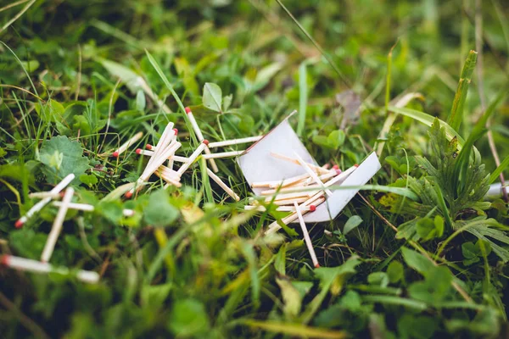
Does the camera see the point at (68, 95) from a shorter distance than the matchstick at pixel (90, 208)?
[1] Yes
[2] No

[2] No

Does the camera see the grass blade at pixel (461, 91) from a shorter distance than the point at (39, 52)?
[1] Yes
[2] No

[1] Yes

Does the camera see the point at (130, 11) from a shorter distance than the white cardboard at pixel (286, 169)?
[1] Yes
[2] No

[2] No

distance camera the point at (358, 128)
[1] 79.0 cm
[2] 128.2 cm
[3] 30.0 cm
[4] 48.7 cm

[3] 30.0 cm

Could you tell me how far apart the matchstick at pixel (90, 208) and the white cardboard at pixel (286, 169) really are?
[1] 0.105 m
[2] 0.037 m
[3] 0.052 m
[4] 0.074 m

[1] 0.105 m

